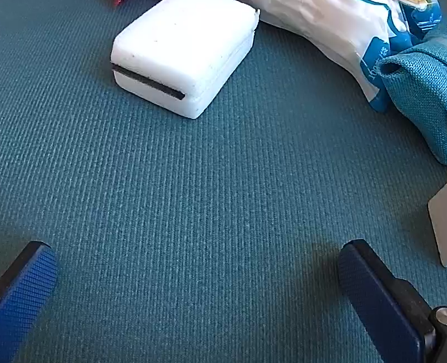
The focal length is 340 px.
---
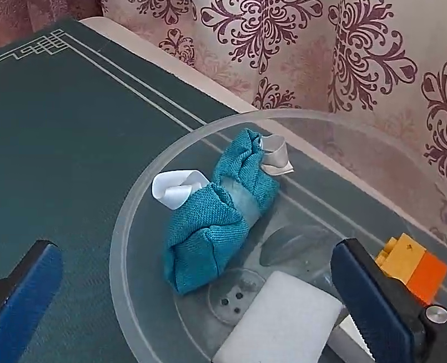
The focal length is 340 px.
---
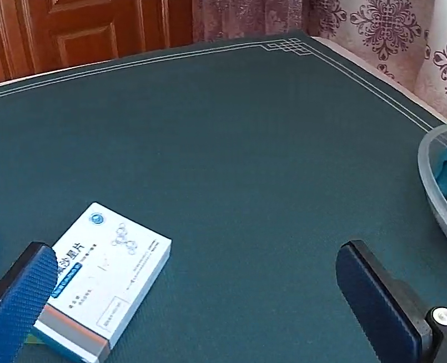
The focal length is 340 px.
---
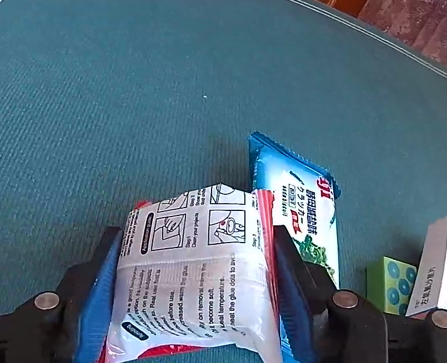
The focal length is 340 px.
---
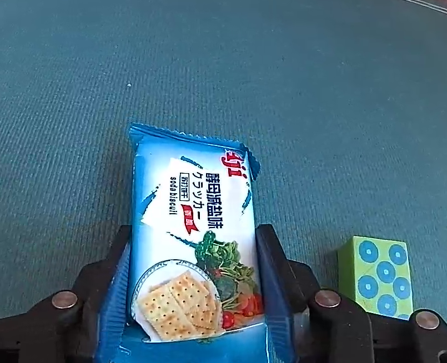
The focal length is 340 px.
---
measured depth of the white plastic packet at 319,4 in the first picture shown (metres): 0.142
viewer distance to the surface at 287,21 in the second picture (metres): 0.334
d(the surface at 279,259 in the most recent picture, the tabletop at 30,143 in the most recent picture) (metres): 0.129
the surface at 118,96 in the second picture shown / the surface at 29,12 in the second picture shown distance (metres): 0.291
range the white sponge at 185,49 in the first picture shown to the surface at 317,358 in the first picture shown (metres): 0.124
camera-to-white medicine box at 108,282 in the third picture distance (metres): 0.189
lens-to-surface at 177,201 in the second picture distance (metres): 0.165
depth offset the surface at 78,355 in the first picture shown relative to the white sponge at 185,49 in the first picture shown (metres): -0.034
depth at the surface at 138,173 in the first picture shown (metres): 0.131
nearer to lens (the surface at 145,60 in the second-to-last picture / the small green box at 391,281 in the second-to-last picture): small green box at 391,281 in the second-to-last picture
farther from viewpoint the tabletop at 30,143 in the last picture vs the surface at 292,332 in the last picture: tabletop at 30,143 in the last picture
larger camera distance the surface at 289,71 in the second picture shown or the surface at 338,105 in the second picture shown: surface at 289,71 in the second picture shown
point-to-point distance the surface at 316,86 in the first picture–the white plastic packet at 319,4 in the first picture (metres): 0.040
